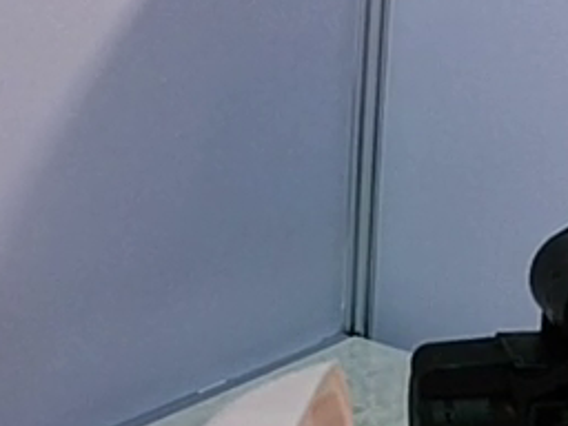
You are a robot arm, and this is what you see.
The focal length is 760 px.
- Work out how far the point at x=331, y=282 is from the point at x=318, y=327. In mm, please. Format: JSON
- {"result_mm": 64}
- The point at x=298, y=311 or the point at x=69, y=118: which one is farther away from the camera? Format: JSON
- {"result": "point at x=298, y=311"}
- How far is the point at x=318, y=327 from me, looking through this camera in mm? Format: JSON
- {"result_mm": 1017}
- Is the point at x=41, y=41 farther from the camera than the point at x=333, y=109? Format: JSON
- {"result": false}
- Is the point at x=504, y=45 more than 380 mm from where the picture was taken? Format: JSON
- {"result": true}
